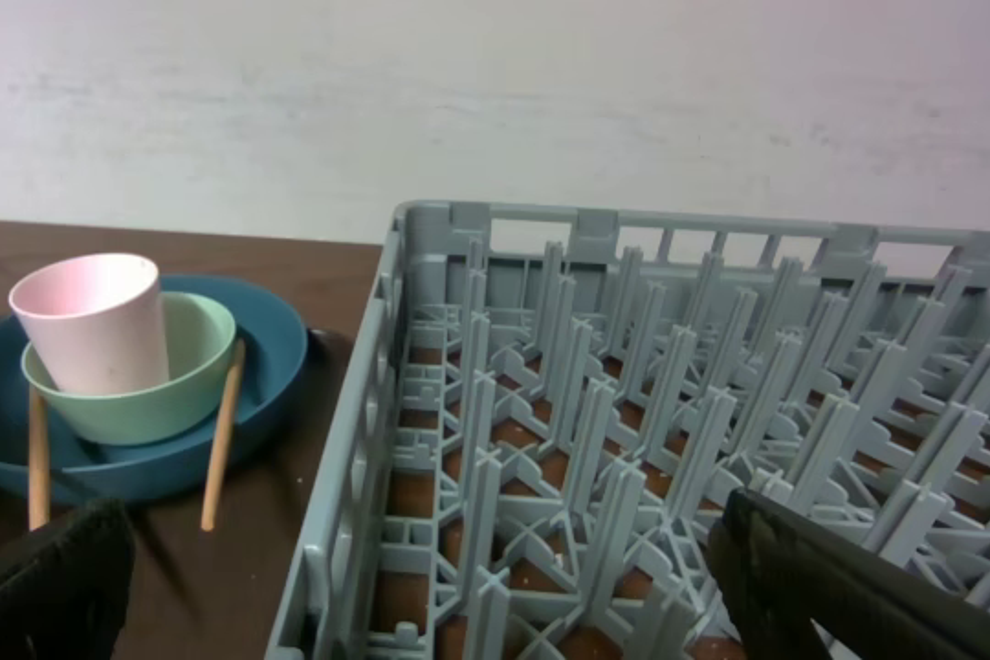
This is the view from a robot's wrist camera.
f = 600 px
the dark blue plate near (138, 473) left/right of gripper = Left
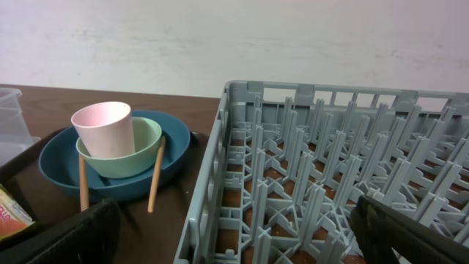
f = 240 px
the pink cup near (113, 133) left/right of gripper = Left
